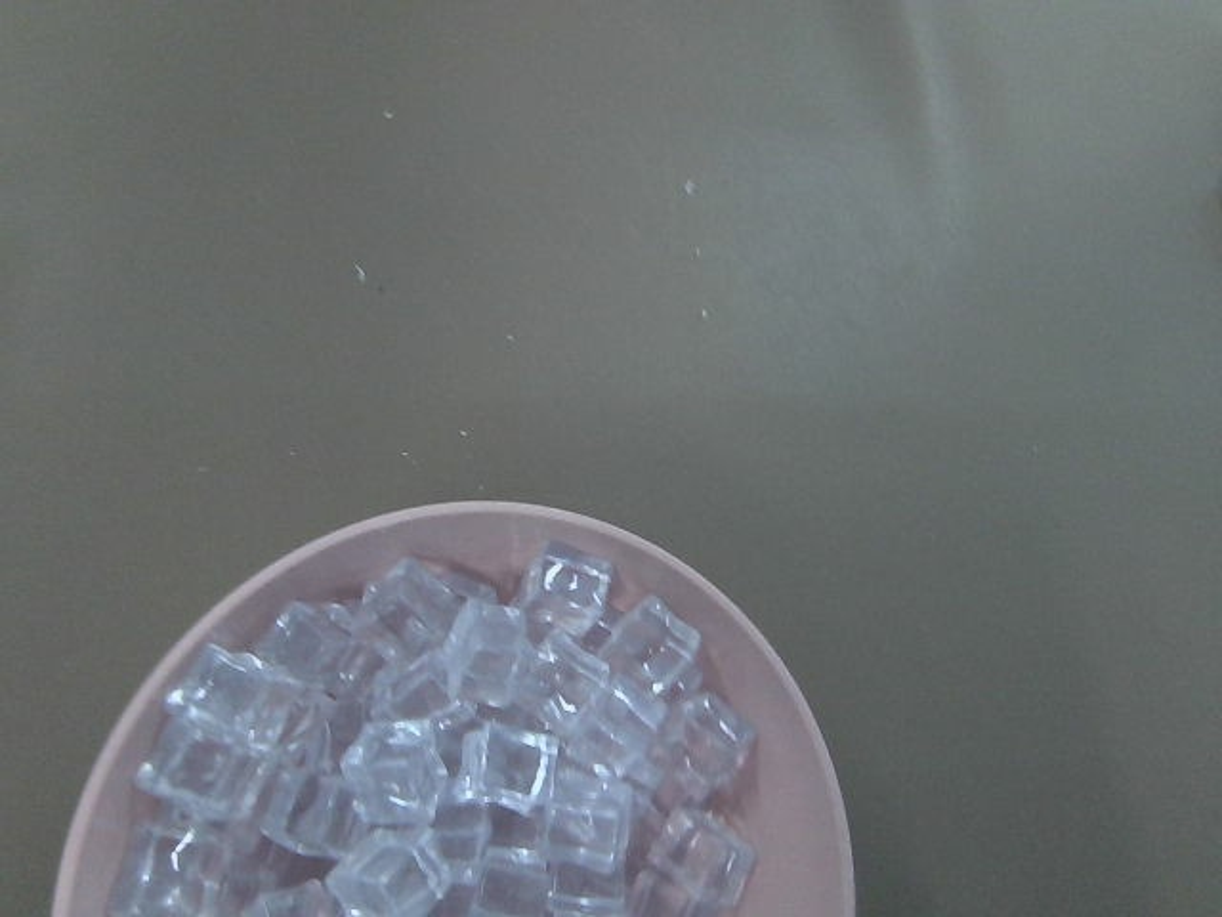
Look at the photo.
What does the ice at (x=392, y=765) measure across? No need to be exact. About 1 in
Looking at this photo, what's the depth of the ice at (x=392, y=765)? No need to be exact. About 10 in
